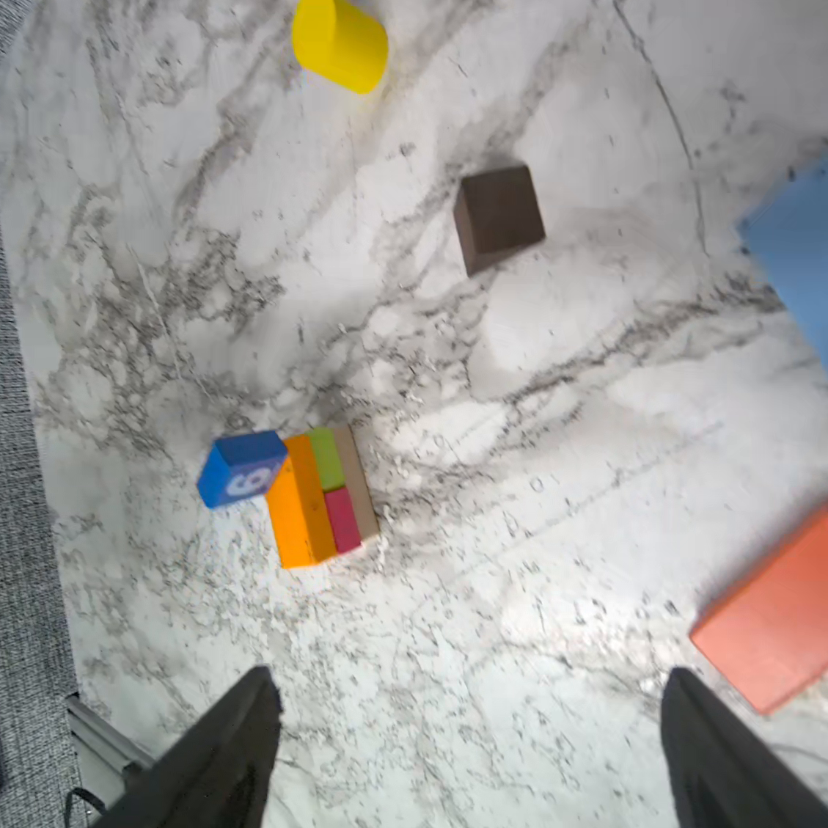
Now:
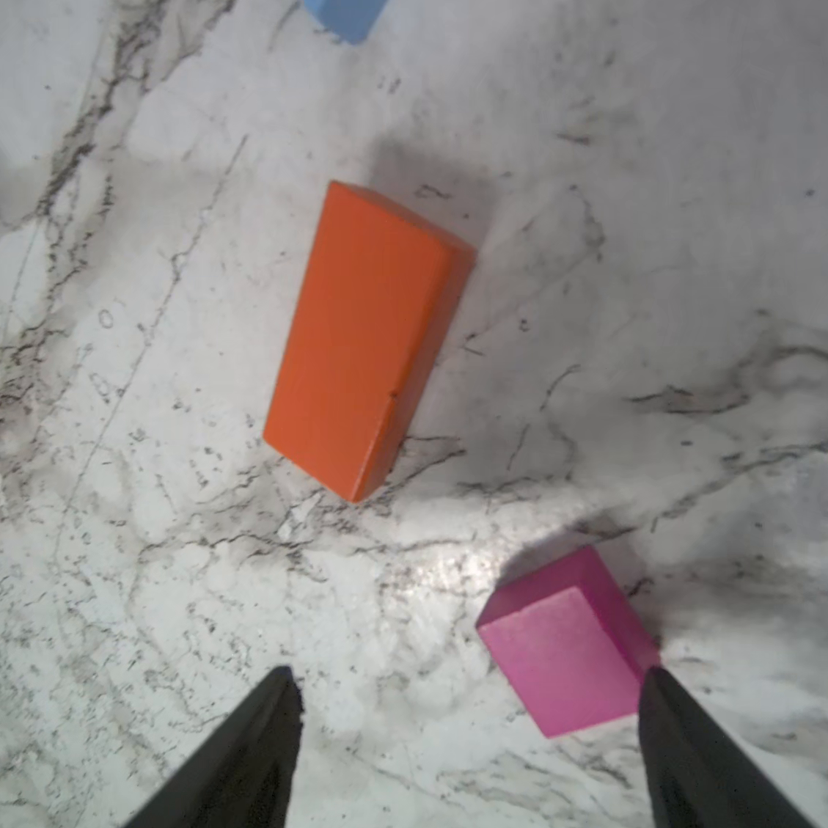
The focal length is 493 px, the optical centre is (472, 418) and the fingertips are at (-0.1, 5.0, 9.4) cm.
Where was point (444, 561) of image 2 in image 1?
[806, 769]
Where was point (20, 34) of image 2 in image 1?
[542, 296]
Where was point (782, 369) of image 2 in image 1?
out of view
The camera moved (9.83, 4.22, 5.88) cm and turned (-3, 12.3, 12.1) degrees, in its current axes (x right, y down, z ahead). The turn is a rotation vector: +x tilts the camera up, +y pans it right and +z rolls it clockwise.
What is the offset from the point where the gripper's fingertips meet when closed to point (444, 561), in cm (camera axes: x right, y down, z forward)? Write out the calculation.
In image 1: (806, 769)
Lens distortion: small
Without the rotation = (806, 769) rotated by (3, -12.3, -12.1) degrees = (714, 638)
Shift in x = 714 - 444 = 270 px
Pixels from centre = 714 - 472 = 242 px
Depth = (focal length × move right - pixels from centre × move ahead) / shift = (493 × 9.83 - 242 × 5.88) / 270 = (4846.19 - 1422.96) / 270 = 3423.23 / 270 = 12.7 cm
Right of the camera ≈ -0.7 cm
Down from the camera ≈ 3.5 cm
Offset = (right, down, depth) - fingertips = (-0.7, 3.5, 12.7) - (-0.1, 5.0, 9.4) = (-0.6, -1.5, 3.3) cm
Is that point where the fingertips would close? no
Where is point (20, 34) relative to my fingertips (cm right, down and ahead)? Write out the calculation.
In image 1: (542, 296)
Lens distortion: small
Without the rotation = (542, 296) rotated by (3, -12.3, -12.1) degrees = (406, 268)
Shift in x = 406 - 20 = 386 px
Pixels from centre = 406 - 472 = -66 px
Depth = (focal length × move right - pixels from centre × move ahead) / shift = (493 × 9.83 - (-66) × 5.88) / 386 = (4846.19 - (-388.08)) / 386 = 5234.27 / 386 = 13.6 cm
Right of the camera ≈ -12.5 cm
Down from the camera ≈ -10.0 cm
Offset = (right, down, depth) - fingertips = (-12.5, -10.0, 13.6) - (-0.1, 5.0, 9.4) = (-12.4, -15.0, 4.2) cm
Is that point where the fingertips would close? no
